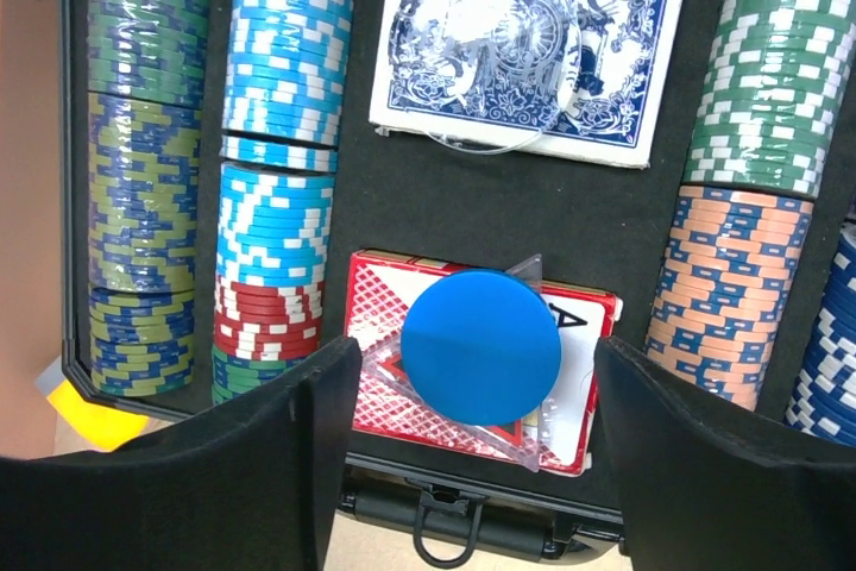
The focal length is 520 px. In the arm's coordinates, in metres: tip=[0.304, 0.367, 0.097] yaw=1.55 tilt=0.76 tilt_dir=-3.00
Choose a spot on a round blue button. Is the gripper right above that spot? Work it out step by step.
Round blue button: pixel (480, 345)
Spot straight below the gripper: (481, 340)
Gap right in the picture ≈ 0.000 m
Gap up in the picture ≈ -0.002 m
Picture right, in the arm's axes = (cos(yaw), sin(yaw)) = (cos(1.55), sin(1.55)) = (0.021, 1.000)
Picture up, in the arm's axes = (-sin(yaw), cos(yaw)) = (-1.000, 0.021)
Move = gap right × picture right + gap up × picture up = 0.000 × (0.021, 1.000) + (-0.002) × (-1.000, 0.021) = (0.002, 0.000) m
Target = tip + move = (0.304, 0.367) + (0.002, 0.000) = (0.306, 0.367) m
Distance to move = √(0.002² + 0.000²) = 0.002 m
Lined up (within 0.02 m)? 0.002 < 0.02, so yes
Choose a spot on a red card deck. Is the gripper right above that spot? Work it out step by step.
Red card deck: pixel (379, 309)
Spot straight below the gripper: (481, 340)
Gap right in the picture ≈ -0.037 m
Gap up in the picture ≈ 0.005 m
Picture right, in the arm's axes = (cos(yaw), sin(yaw)) = (cos(1.55), sin(1.55)) = (0.021, 1.000)
Picture up, in the arm's axes = (-sin(yaw), cos(yaw)) = (-1.000, 0.021)
Move = gap right × picture right + gap up × picture up = -0.037 × (0.021, 1.000) + 0.005 × (-1.000, 0.021) = (-0.006, -0.037) m
Target = tip + move = (0.304, 0.367) + (-0.006, -0.037) = (0.298, 0.330) m
Distance to move = √((-0.006)² + (-0.037)²) = 0.037 m
Lined up (within 0.02 m)? 0.037 ≥ 0.02, so no
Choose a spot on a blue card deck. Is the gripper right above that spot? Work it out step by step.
Blue card deck: pixel (522, 71)
Spot straight below the gripper: (481, 340)
Gap right in the picture ≈ 0.011 m
Gap up in the picture ≈ 0.080 m
Picture right, in the arm's axes = (cos(yaw), sin(yaw)) = (cos(1.55), sin(1.55)) = (0.021, 1.000)
Picture up, in the arm's axes = (-sin(yaw), cos(yaw)) = (-1.000, 0.021)
Move = gap right × picture right + gap up × picture up = 0.011 × (0.021, 1.000) + 0.080 × (-1.000, 0.021) = (-0.080, 0.013) m
Target = tip + move = (0.304, 0.367) + (-0.080, 0.013) = (0.224, 0.380) m
Distance to move = √((-0.080)² + 0.013²) = 0.081 m
Lined up (within 0.02 m)? 0.081 ≥ 0.02, so no
